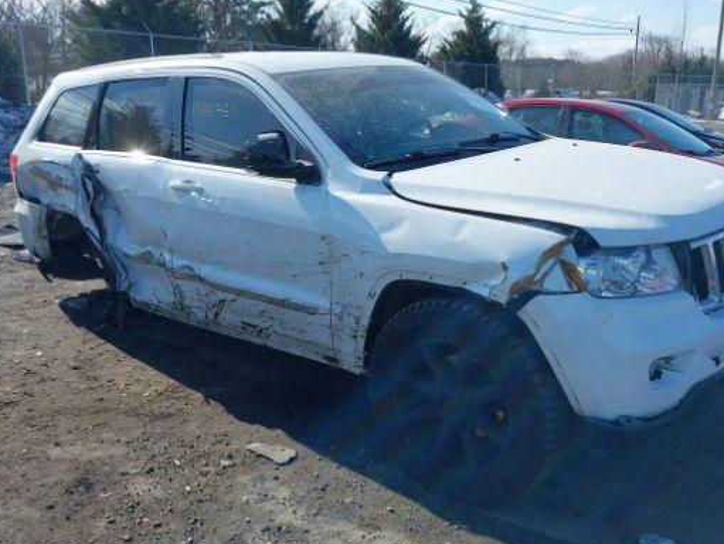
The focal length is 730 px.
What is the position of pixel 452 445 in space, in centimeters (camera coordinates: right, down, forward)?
(40, 77, 326)

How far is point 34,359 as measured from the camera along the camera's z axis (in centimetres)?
506

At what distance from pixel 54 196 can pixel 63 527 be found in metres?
2.70

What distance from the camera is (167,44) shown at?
21.3 m

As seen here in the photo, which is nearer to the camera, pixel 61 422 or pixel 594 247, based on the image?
pixel 594 247

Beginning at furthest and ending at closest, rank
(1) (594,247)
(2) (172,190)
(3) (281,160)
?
(2) (172,190) → (3) (281,160) → (1) (594,247)

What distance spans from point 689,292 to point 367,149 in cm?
162

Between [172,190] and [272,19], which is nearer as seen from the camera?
[172,190]

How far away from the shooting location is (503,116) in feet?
14.9

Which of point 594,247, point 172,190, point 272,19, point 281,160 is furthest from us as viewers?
point 272,19

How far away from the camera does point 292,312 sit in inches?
146

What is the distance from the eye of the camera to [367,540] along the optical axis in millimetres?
3035

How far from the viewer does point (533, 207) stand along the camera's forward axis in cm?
289

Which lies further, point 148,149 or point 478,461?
point 148,149

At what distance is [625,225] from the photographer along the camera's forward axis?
2.74m

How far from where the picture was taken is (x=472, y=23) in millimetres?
30325

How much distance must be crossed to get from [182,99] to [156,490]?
2.19m

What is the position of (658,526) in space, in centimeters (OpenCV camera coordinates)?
(123, 106, 302)

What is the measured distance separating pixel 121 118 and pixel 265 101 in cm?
143

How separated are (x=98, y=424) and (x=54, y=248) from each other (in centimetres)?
184

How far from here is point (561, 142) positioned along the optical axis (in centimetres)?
425

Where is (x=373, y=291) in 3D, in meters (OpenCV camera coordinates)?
(0.05, 0.09, 3.30)

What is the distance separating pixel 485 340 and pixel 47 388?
2.97 meters
